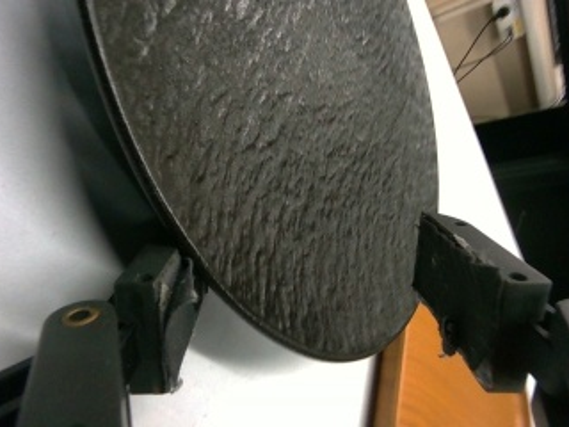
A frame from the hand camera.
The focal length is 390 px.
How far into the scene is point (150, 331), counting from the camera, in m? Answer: 0.07 m
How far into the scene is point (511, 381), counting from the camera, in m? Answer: 0.07 m
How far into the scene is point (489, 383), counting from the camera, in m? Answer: 0.07 m
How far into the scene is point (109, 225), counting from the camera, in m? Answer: 0.09 m
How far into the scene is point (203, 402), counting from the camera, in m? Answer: 0.11 m
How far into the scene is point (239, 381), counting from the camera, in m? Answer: 0.12 m
